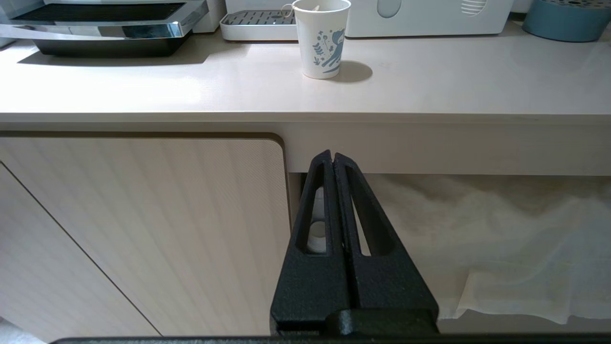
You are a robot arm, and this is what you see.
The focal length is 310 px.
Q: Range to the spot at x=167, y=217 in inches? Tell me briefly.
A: The depth is 19.8 inches.
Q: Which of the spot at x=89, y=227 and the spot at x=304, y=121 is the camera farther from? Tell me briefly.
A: Looks like the spot at x=89, y=227.
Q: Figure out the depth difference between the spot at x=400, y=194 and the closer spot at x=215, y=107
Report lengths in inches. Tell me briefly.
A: Roughly 11.9 inches.
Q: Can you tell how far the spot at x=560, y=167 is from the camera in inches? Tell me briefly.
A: 16.4 inches from the camera.
